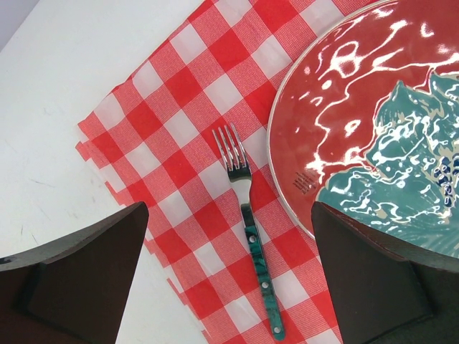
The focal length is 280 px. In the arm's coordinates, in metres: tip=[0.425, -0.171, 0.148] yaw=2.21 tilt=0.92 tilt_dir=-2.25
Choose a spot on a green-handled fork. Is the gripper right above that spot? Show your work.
Green-handled fork: pixel (242, 190)
Going straight down, the gripper lands at: (271, 193)
Gap right in the image ≈ -0.028 m
Gap up in the image ≈ 0.003 m
Image right, in the arm's axes = (cos(yaw), sin(yaw)) = (cos(2.21), sin(2.21)) = (-0.597, 0.803)
Image up, in the arm's axes = (-sin(yaw), cos(yaw)) = (-0.803, -0.597)
Move = gap right × image right + gap up × image up = -0.028 × (-0.597, 0.803) + 0.003 × (-0.803, -0.597) = (0.014, -0.024) m
New position = tip + move = (0.425, -0.171) + (0.014, -0.024) = (0.439, -0.195) m
Distance to move = √(0.014² + (-0.024)²) = 0.028 m
Lined up (within 0.02 m)? 0.028 ≥ 0.02, so no
